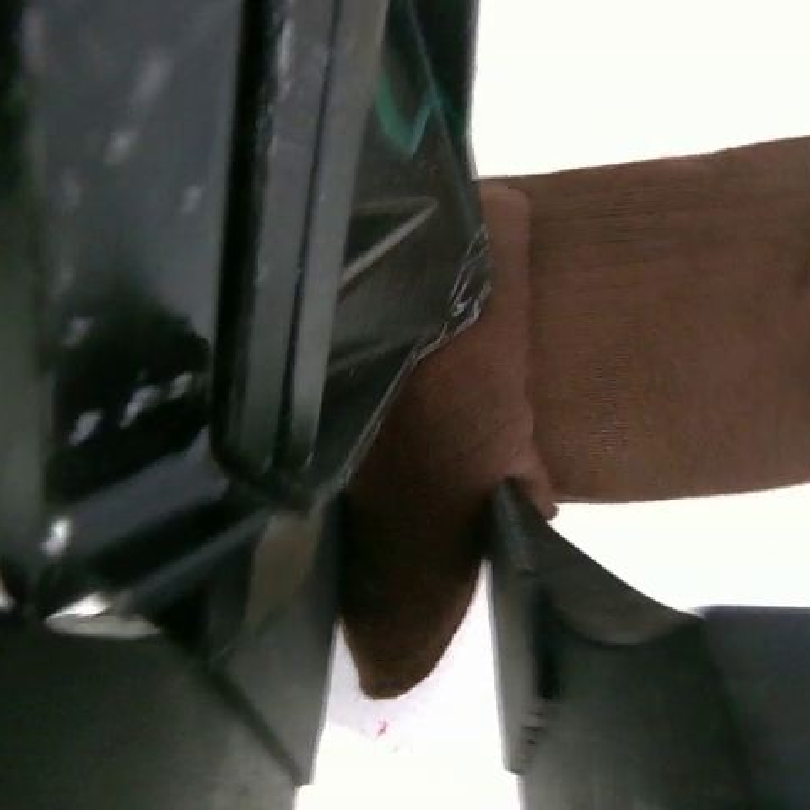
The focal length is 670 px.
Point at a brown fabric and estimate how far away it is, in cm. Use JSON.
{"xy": [736, 319], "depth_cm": 15.1}
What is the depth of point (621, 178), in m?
0.15
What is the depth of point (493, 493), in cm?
12.9
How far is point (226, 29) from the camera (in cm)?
3.2
